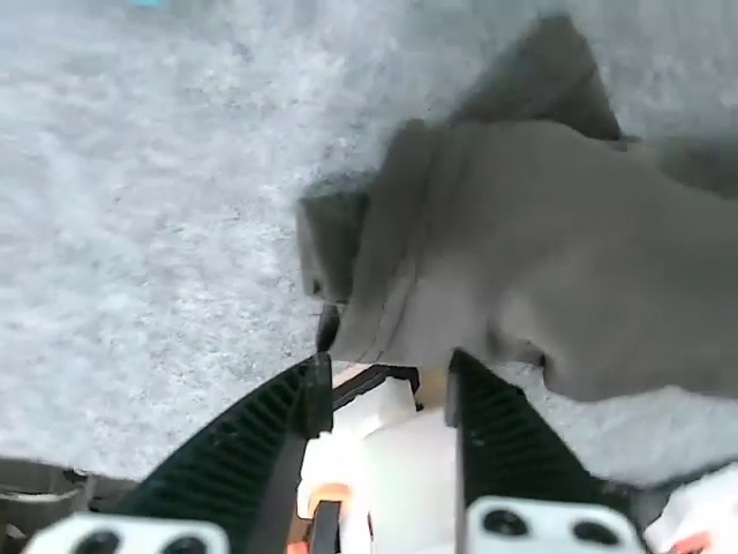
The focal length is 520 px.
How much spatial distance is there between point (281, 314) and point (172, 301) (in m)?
0.038

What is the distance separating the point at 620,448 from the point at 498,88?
213 millimetres

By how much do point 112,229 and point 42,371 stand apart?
75 mm

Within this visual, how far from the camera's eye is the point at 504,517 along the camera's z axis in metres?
0.075

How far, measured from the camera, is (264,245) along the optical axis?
0.172 metres

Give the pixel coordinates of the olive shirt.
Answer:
(542, 266)

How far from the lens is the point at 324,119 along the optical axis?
0.484 feet

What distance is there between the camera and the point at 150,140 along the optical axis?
0.482ft

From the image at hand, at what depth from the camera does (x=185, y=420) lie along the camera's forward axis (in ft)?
0.740

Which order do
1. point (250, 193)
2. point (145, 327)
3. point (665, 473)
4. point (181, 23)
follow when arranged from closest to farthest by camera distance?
point (181, 23) → point (250, 193) → point (145, 327) → point (665, 473)

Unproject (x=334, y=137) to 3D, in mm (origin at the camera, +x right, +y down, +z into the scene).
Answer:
(-6, -39, 151)

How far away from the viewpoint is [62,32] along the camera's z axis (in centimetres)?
12.8

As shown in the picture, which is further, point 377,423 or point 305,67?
point 377,423

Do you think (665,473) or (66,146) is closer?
(66,146)

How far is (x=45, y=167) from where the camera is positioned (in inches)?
5.87

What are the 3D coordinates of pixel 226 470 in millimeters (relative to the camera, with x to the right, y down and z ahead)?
(-22, 33, 89)

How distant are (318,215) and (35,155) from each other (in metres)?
0.081

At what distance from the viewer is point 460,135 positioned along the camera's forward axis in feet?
0.485
